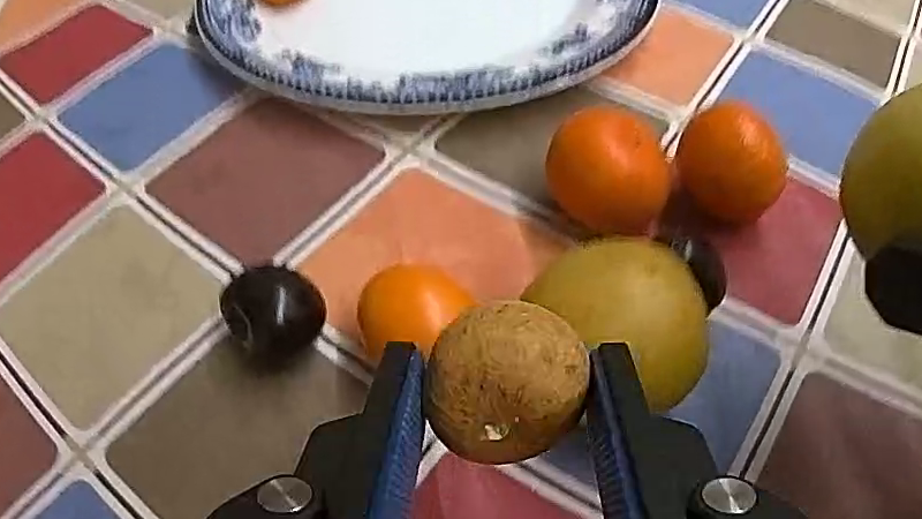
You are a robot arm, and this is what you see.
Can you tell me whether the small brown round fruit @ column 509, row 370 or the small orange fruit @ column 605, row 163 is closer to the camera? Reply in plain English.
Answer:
In the comparison between the small brown round fruit @ column 509, row 370 and the small orange fruit @ column 605, row 163, the closer to the camera is the small brown round fruit.
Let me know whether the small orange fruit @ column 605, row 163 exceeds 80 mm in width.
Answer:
No.
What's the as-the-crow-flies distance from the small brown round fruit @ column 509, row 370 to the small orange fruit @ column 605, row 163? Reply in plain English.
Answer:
In the real scene, the small brown round fruit @ column 509, row 370 and the small orange fruit @ column 605, row 163 are separated by 116 mm, point to point.
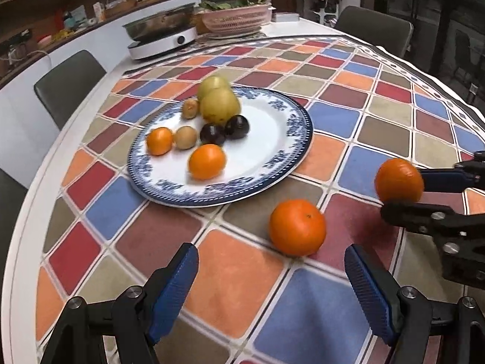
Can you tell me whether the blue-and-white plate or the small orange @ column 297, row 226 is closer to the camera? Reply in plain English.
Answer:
In the comparison between the blue-and-white plate and the small orange @ column 297, row 226, the closer to the camera is the small orange.
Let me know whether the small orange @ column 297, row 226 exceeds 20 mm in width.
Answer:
Yes.
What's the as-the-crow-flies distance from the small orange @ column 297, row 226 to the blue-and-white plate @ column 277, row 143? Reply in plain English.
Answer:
In the real scene, the small orange @ column 297, row 226 and the blue-and-white plate @ column 277, row 143 are separated by 118 mm, point to point.
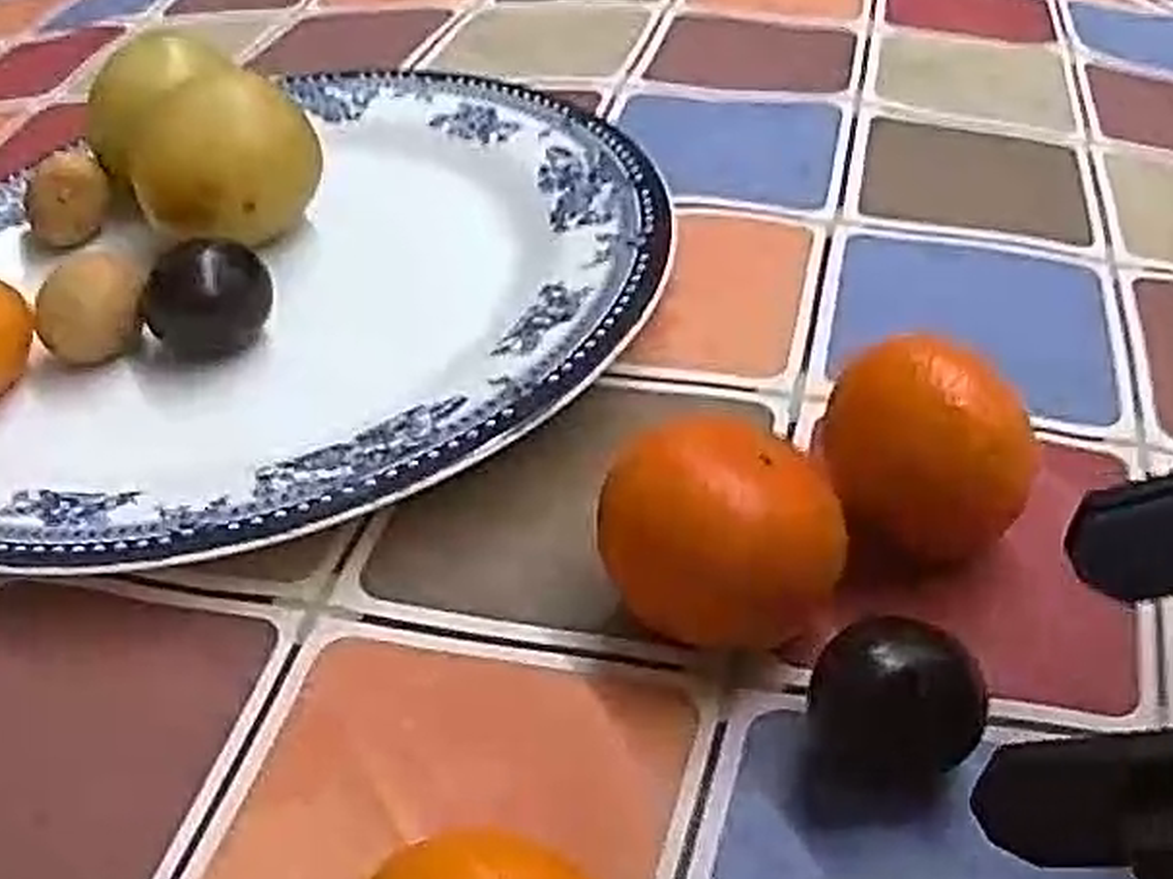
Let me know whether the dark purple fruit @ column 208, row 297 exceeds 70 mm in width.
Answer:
No.
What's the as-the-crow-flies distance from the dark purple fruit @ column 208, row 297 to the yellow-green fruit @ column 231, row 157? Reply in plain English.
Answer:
In the real scene, the dark purple fruit @ column 208, row 297 and the yellow-green fruit @ column 231, row 157 are separated by 43 mm, point to point.
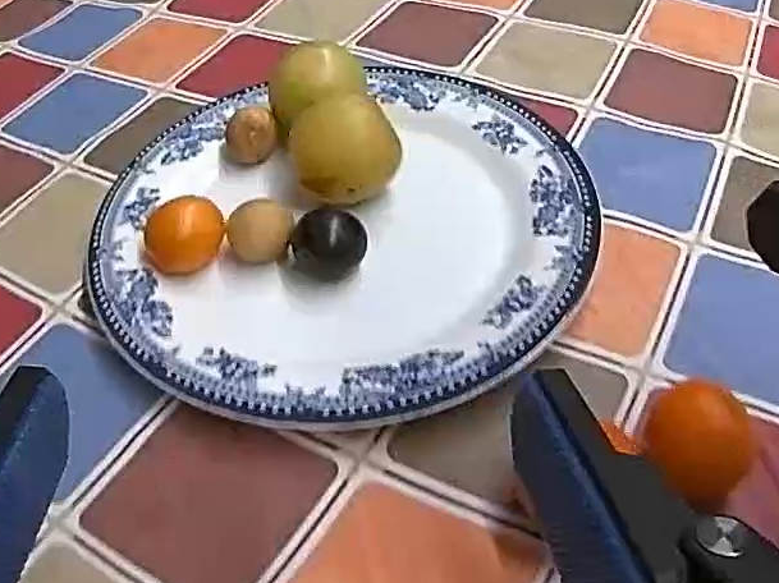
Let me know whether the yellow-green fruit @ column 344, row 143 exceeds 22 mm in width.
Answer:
Yes.
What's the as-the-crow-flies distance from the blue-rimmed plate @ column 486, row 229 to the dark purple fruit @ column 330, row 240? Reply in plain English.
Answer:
In the real scene, the blue-rimmed plate @ column 486, row 229 and the dark purple fruit @ column 330, row 240 are separated by 70 mm, point to point.
